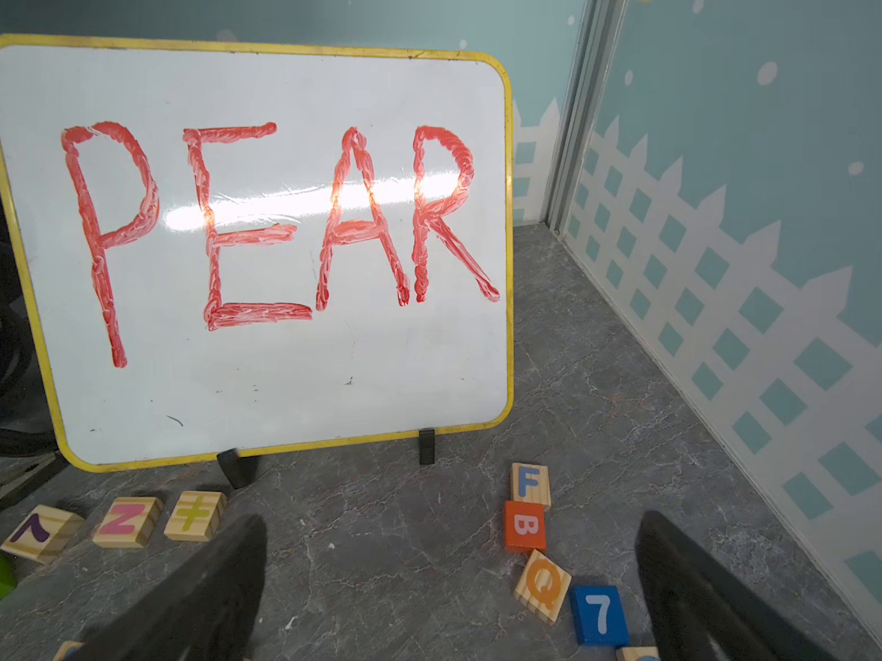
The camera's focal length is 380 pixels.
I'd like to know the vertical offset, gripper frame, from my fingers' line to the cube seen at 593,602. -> 18.2 cm down
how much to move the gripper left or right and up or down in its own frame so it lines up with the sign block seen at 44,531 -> 29.4 cm left / 15.7 cm down
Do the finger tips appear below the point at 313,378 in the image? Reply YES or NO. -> YES
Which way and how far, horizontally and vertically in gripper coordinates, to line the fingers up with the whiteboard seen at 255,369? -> 15.9 cm left / 7.6 cm down
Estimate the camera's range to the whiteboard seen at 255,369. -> 30.4 cm
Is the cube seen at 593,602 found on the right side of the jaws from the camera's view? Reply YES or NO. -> YES
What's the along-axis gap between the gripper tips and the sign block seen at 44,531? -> 11.7 cm
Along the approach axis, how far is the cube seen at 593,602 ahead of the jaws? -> 9.0 cm
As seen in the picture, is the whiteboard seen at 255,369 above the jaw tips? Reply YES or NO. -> YES
